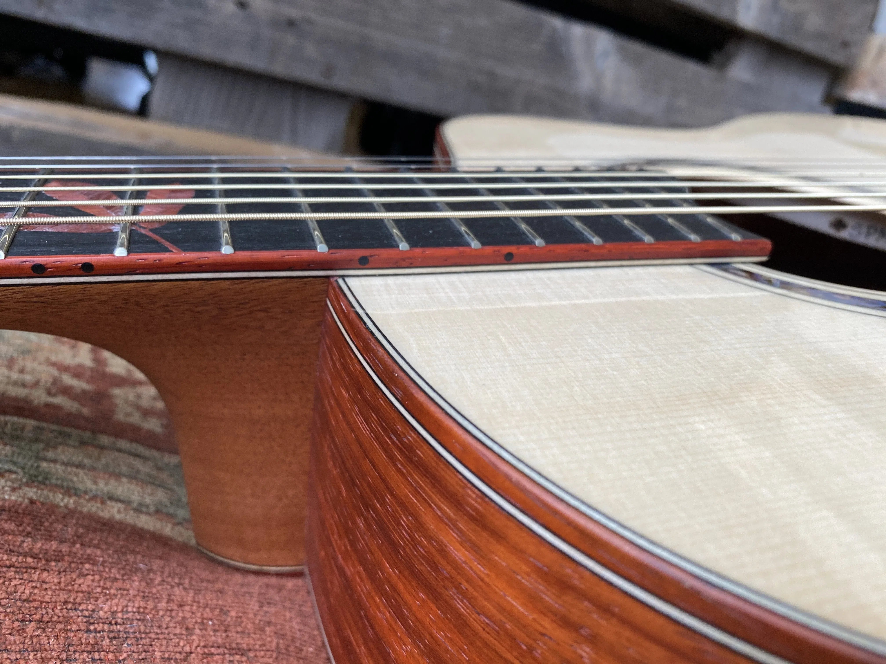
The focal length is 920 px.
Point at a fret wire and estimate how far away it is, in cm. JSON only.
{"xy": [573, 220], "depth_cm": 23.5}
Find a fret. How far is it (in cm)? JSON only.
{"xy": [709, 219], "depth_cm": 25.0}
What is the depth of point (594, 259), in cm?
22.4
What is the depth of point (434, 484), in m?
0.169
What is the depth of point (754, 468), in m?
0.165
